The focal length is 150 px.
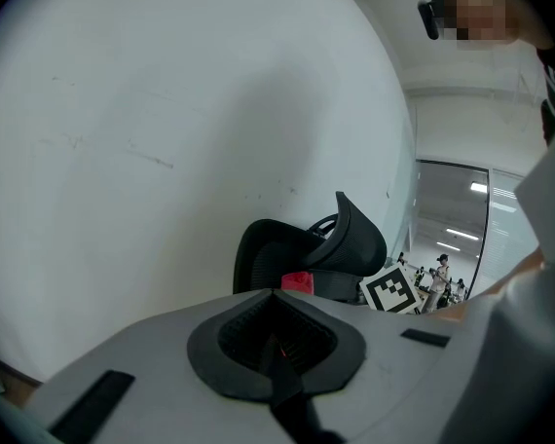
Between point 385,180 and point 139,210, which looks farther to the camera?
point 385,180

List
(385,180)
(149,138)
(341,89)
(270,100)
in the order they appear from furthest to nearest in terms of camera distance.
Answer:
(385,180)
(341,89)
(270,100)
(149,138)

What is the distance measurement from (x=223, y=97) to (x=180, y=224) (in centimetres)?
24.0

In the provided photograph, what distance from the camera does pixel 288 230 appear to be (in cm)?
28.7

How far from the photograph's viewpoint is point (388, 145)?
720mm

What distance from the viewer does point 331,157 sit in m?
0.412

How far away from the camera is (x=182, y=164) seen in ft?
0.656

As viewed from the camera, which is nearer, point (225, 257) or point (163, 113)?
point (163, 113)

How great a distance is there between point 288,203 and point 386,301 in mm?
271

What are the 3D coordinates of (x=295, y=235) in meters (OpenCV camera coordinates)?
(0.037, 0.027, 0.302)

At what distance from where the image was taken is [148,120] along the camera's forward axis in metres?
0.149

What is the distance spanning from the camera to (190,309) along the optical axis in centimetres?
7.4

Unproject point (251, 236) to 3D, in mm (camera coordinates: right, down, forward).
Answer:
(-38, 21, 213)

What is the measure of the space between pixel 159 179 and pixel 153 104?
0.124 meters

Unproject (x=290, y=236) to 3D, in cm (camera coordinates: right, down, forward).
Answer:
(2.7, 2.9, 29.3)

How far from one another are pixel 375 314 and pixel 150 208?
288 millimetres

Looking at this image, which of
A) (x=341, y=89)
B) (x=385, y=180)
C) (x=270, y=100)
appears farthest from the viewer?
(x=385, y=180)

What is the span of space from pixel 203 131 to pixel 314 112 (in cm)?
30.0

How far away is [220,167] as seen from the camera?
0.783ft

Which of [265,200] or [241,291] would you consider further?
[265,200]

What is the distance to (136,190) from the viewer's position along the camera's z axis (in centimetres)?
16.6

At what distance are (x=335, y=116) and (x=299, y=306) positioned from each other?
0.521 m

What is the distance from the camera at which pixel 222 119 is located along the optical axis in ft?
0.713
